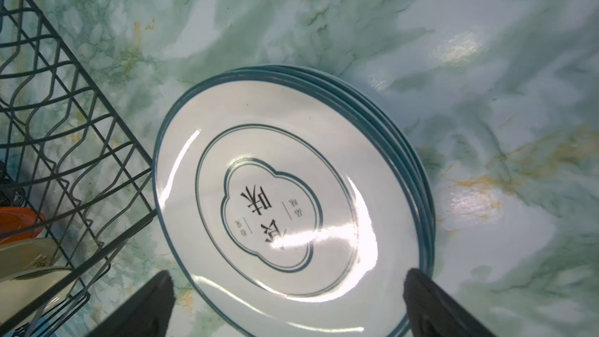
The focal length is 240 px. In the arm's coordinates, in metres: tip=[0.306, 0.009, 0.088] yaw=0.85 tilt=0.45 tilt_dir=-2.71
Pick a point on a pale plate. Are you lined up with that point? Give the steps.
Pale plate: at (260, 145)
Where the gripper would land: (319, 216)
Offset right in the picture ≈ -0.037 m
Offset up in the picture ≈ 0.036 m
Picture right, in the arm's axes = (cos(yaw), sin(yaw)) = (cos(0.85), sin(0.85)) = (0.660, 0.751)
Picture up, in the arm's axes = (-sin(yaw), cos(yaw)) = (-0.751, 0.660)
Move = offset right × picture right + offset up × picture up = -0.037 × (0.660, 0.751) + 0.036 × (-0.751, 0.660) = (-0.051, -0.004) m
New position = tip + move = (0.306, 0.009) + (-0.051, -0.004) = (0.255, 0.005) m
Distance to move = √((-0.051)² + (-0.004)²) = 0.051 m
Lined up (within 0.02 m)? 0.051 ≥ 0.02, so no
